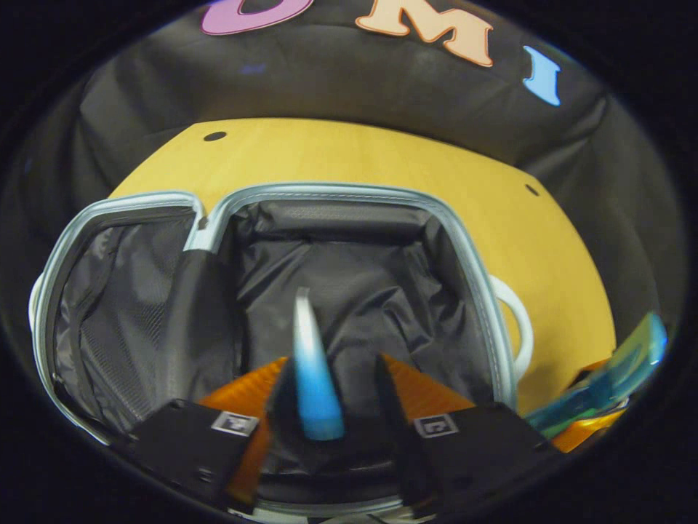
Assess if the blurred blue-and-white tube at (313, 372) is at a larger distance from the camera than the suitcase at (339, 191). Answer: no
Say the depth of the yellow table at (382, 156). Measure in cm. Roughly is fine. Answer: 40 centimeters
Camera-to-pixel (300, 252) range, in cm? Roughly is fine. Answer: 22 centimeters
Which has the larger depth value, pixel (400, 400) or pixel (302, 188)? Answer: pixel (302, 188)
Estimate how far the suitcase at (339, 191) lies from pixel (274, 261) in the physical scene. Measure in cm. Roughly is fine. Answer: 9 centimeters
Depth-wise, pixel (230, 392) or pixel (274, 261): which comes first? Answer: pixel (230, 392)
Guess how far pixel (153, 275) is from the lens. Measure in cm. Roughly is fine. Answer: 17 centimeters
